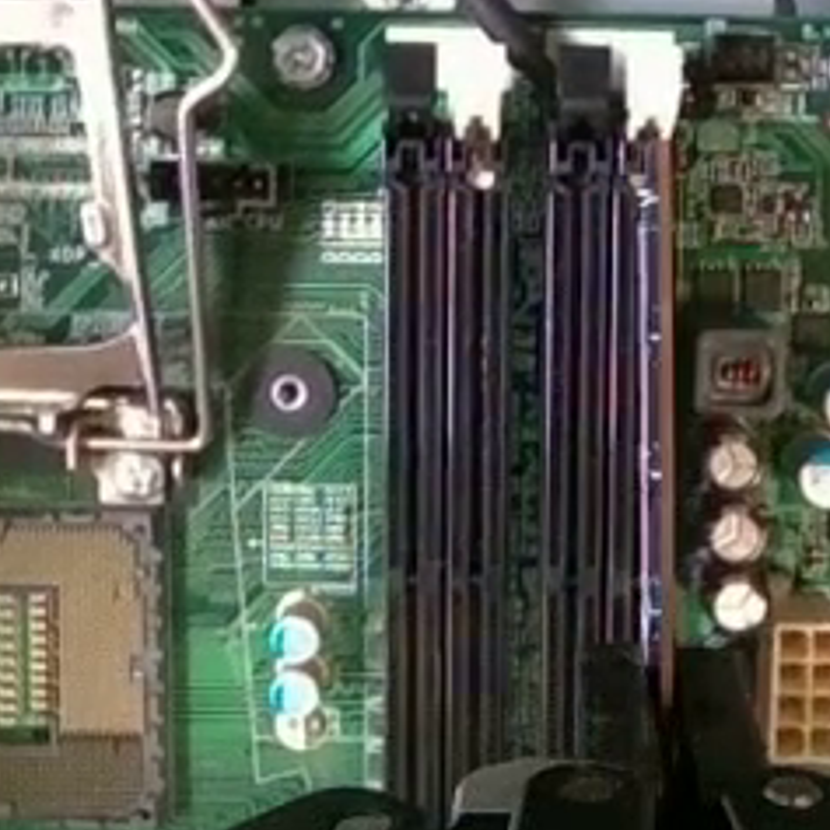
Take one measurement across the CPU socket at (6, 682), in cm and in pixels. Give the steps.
Actual span ≈ 4.0 cm
Edges: (4, 521), (8, 819)
Span in the image = √((8 - 4)² + (819 - 521)²) = 298 px
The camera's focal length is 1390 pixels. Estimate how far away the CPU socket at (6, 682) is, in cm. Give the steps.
Depth = focal length · actual span / span in the image = 1390 · 4.0 / 298 = 18.7 cm
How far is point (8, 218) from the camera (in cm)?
17.7
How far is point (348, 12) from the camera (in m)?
0.176
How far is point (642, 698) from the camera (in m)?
0.144
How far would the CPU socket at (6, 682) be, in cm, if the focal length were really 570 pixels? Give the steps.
Depth = focal length · actual span / span in the image = 570 · 4.0 / 298 = 7.7 cm
